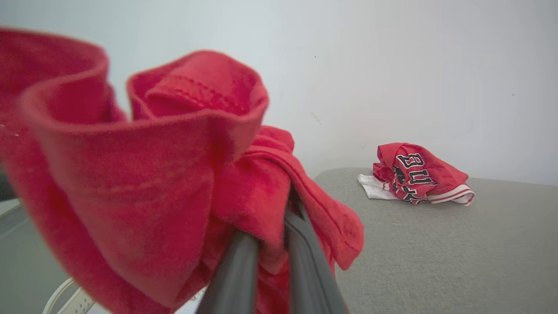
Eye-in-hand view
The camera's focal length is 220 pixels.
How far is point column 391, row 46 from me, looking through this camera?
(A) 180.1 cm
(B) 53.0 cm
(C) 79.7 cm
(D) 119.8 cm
(B)
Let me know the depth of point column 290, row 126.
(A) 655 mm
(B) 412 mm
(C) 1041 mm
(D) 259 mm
(A)
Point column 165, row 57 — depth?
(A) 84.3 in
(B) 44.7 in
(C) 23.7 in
(C)
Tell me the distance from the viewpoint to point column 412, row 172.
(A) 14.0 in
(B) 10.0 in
(A)
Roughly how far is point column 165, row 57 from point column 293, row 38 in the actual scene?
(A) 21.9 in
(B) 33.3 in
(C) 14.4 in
(C)
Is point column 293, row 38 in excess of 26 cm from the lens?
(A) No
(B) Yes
(B)
